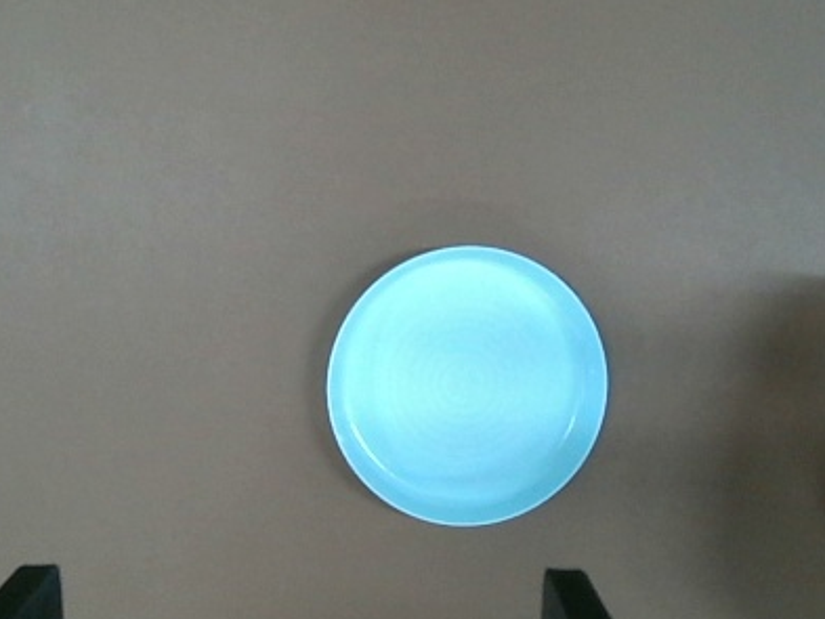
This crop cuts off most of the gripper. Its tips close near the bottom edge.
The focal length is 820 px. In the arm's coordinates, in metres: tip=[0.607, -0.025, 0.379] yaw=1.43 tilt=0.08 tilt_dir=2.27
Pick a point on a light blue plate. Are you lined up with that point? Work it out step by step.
Light blue plate: pixel (469, 366)
Going straight down, the gripper lands at: (309, 384)
Gap right in the picture ~ 0.109 m
Gap up in the picture ~ 0.009 m
Picture right, in the arm's axes = (cos(yaw), sin(yaw)) = (cos(1.43), sin(1.43)) = (0.140, 0.990)
Picture up, in the arm's axes = (-sin(yaw), cos(yaw)) = (-0.990, 0.140)
Move = gap right * picture right + gap up * picture up = 0.109 * (0.140, 0.990) + 0.009 * (-0.990, 0.140) = (0.006, 0.109) m
Goal = tip + move = (0.607, -0.025) + (0.006, 0.109) = (0.613, 0.084) m
Distance to move = sqrt(0.006**2 + 0.109**2) = 0.109 m
Lined up (within 0.02 m)? 0.109 >= 0.02, so no
